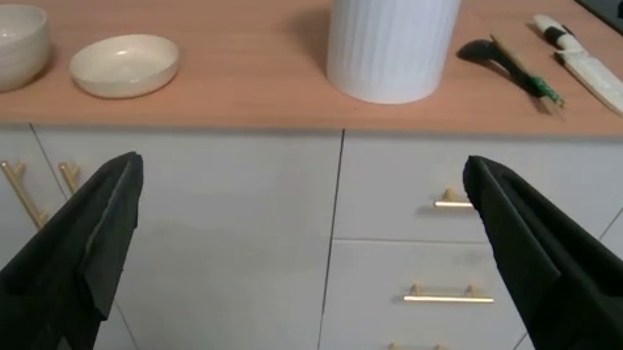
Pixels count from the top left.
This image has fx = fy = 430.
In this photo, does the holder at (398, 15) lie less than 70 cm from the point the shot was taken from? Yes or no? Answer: yes
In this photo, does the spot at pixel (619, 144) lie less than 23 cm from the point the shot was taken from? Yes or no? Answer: no
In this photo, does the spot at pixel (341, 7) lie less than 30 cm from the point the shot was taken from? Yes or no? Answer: no
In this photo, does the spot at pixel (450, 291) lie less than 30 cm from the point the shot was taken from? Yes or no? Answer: no
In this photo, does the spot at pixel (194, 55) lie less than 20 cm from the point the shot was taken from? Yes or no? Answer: no
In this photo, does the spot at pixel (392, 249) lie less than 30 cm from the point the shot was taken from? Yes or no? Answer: no
